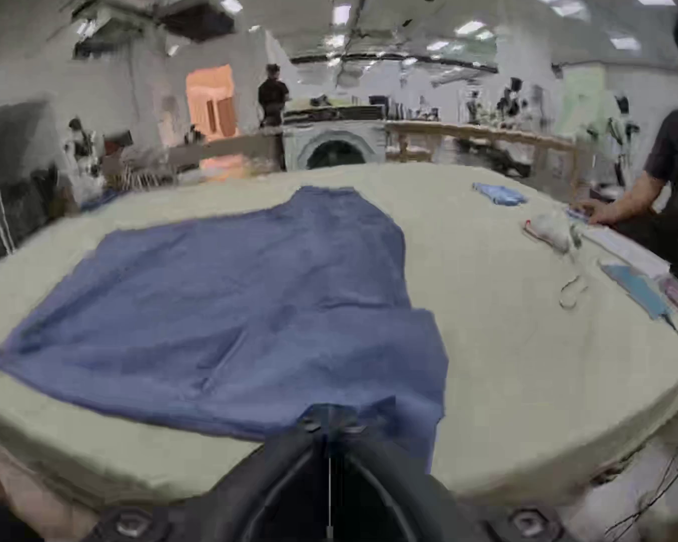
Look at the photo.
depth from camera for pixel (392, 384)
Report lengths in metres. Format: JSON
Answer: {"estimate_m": 0.200}
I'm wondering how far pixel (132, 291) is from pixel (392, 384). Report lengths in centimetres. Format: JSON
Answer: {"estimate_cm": 36.1}
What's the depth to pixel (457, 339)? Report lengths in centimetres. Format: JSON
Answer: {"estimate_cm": 25.6}
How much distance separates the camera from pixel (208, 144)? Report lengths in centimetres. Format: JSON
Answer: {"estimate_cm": 151.4}
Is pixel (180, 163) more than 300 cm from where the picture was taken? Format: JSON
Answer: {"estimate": false}
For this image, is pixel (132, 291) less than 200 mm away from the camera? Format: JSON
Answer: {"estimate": false}
